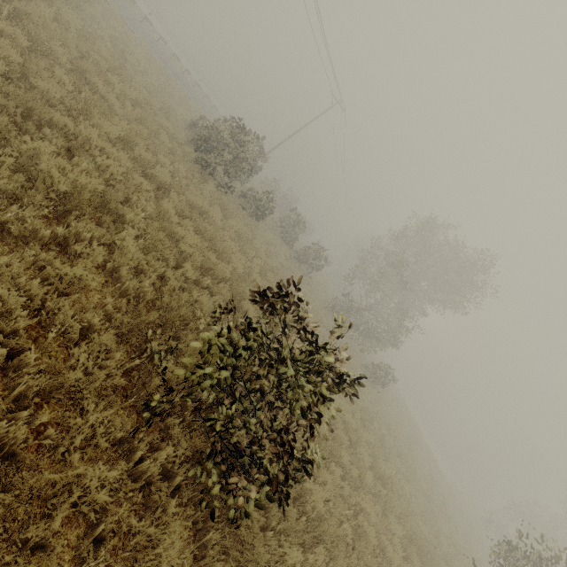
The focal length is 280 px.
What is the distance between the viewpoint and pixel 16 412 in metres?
2.85

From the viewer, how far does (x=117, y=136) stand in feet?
25.8

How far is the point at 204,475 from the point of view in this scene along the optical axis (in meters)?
3.52

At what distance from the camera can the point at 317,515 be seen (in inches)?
228

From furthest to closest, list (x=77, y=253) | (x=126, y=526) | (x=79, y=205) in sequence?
(x=79, y=205)
(x=77, y=253)
(x=126, y=526)

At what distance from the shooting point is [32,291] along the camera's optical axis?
333 centimetres

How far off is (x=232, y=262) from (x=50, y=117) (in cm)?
595

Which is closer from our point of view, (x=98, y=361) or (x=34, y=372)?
(x=34, y=372)

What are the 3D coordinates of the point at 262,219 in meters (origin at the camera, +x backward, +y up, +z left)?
(-18.55, 4.20, 1.36)

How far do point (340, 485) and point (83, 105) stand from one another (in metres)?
11.2

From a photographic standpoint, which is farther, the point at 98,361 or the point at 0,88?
the point at 0,88

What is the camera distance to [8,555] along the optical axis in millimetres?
2299

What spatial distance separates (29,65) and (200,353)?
22.6 ft

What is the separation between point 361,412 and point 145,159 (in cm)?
1387

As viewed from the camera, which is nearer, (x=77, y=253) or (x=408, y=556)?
(x=77, y=253)

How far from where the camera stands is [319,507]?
579 centimetres

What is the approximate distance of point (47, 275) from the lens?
3826 mm

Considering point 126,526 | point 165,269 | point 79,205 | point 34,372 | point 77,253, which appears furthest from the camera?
point 165,269

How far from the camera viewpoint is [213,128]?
43.3 ft

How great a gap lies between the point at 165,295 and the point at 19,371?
8.99 feet

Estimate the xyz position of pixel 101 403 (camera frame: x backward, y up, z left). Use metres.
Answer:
(-3.40, -1.44, 2.18)
